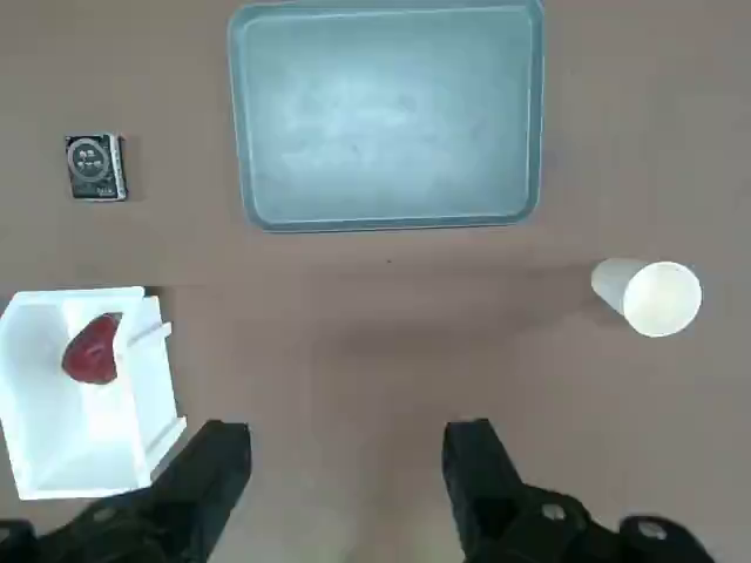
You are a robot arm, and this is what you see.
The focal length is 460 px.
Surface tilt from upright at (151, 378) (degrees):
4 deg
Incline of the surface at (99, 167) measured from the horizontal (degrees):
4 deg
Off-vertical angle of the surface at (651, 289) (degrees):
87 deg
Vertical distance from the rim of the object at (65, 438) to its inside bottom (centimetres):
10.6 centimetres
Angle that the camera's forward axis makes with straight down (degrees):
12 deg
